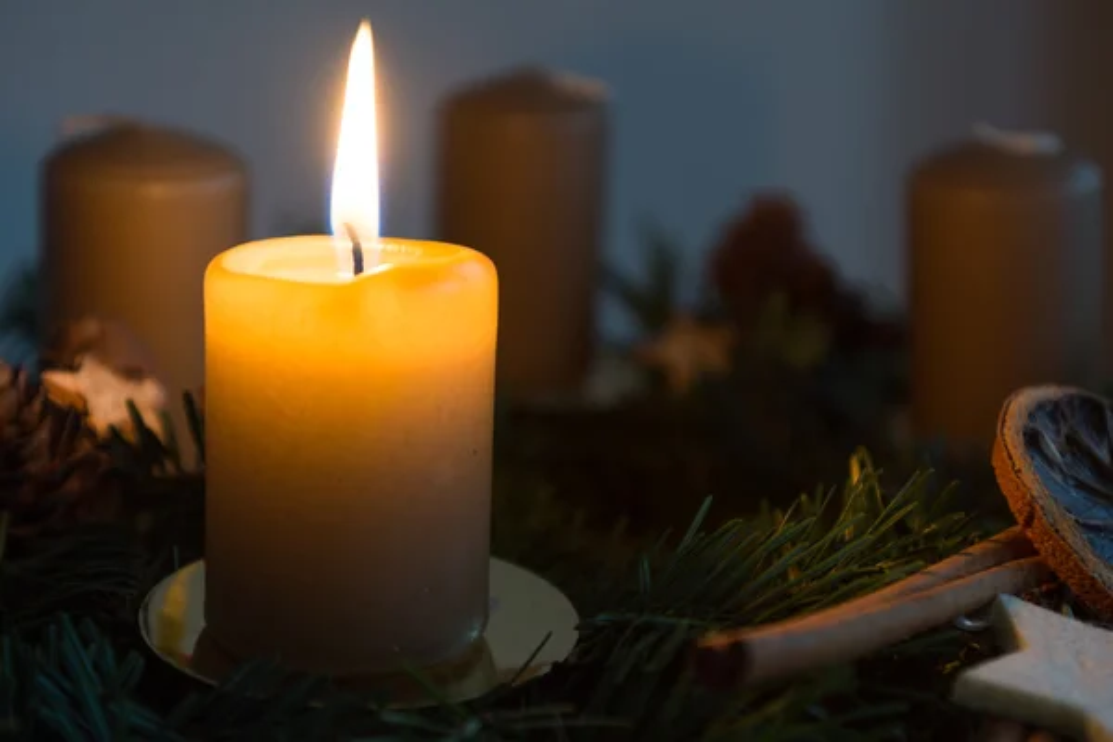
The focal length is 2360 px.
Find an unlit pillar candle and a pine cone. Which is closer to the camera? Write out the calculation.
Unlit pillar candle: at (141, 238), depth ≈ 69.6 cm
Pine cone: at (789, 275), depth ≈ 84.5 cm
Depths: 69.6 < 84.5
Closer to the camera: unlit pillar candle
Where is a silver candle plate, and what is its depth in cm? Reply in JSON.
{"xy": [485, 674], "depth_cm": 47.5}
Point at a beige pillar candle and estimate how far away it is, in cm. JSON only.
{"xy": [349, 433], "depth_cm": 46.3}
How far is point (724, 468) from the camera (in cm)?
70.3
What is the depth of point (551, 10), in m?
1.163
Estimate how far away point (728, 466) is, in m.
0.703
